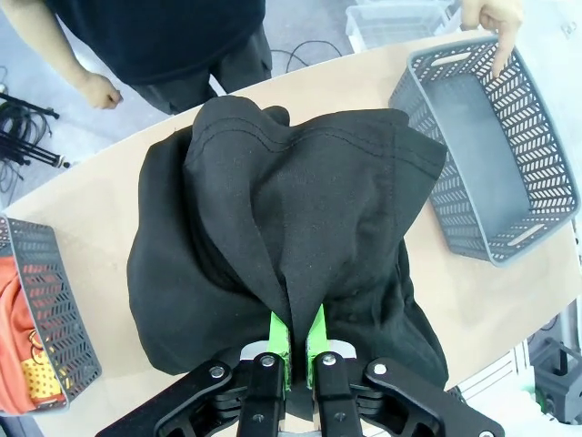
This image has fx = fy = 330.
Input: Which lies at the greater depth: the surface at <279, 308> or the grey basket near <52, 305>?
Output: In this photo, of the surface at <279, 308> and the grey basket near <52, 305>, the more distant one is the grey basket near <52, 305>.
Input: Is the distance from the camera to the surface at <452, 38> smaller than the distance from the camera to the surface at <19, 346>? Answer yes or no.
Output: No.
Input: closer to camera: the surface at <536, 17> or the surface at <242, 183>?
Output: Comparing the surface at <536, 17> and the surface at <242, 183>, the smaller distance from the camera belongs to the surface at <242, 183>.
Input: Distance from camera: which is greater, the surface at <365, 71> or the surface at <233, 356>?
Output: Of the pair the surface at <365, 71> and the surface at <233, 356>, the one farther out is the surface at <365, 71>.
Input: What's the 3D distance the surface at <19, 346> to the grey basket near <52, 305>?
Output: A straight line from the surface at <19, 346> to the grey basket near <52, 305> would be 0.092 meters long.
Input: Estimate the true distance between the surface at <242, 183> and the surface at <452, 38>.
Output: Between the surface at <242, 183> and the surface at <452, 38>, the distance is 0.597 meters.
